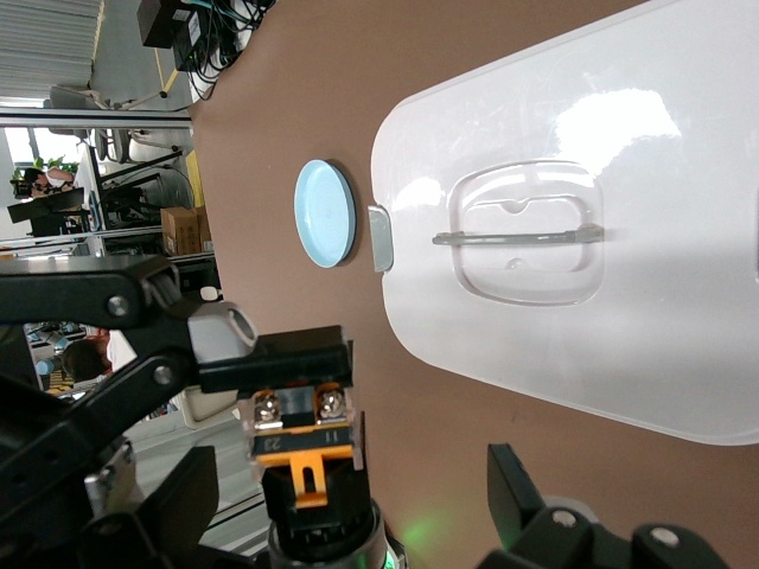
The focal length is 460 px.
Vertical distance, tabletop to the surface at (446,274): 15 centimeters
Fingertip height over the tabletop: 35 centimeters
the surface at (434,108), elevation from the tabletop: 16 centimeters
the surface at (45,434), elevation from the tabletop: 43 centimeters
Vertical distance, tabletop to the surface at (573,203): 15 centimeters
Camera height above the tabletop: 42 centimeters
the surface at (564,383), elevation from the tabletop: 15 centimeters
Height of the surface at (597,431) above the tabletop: 0 centimeters
